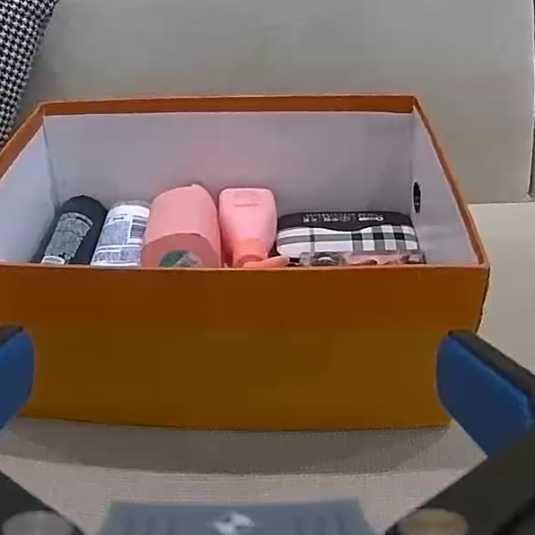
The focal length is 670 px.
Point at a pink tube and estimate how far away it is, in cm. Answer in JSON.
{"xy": [247, 226], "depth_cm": 49.2}
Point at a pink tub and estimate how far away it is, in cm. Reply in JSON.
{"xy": [182, 240], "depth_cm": 45.8}
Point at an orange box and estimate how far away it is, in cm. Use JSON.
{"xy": [196, 352], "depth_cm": 33.6}
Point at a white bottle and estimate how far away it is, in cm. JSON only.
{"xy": [124, 232], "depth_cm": 50.7}
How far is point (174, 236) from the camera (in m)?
0.46
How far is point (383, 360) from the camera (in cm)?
33.1
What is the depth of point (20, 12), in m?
0.55
